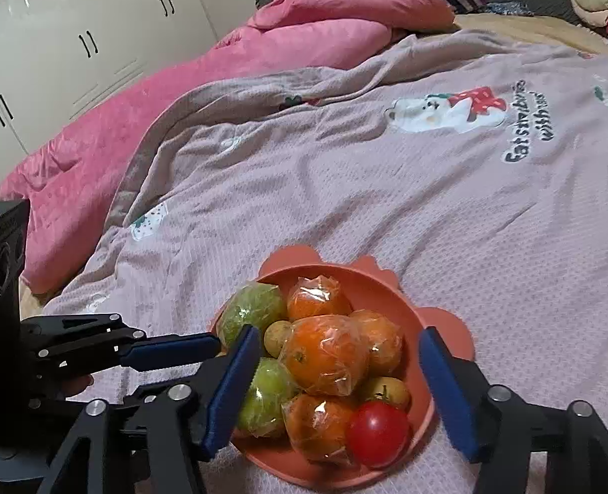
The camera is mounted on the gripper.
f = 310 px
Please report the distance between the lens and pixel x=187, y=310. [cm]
23.8 centimeters
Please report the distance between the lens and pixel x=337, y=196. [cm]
25.5 centimeters
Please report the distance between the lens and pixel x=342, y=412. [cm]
13.1 centimeters
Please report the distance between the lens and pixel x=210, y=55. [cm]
44.9 centimeters
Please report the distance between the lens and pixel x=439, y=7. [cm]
63.5 centimeters
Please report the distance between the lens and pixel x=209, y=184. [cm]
35.5 centimeters
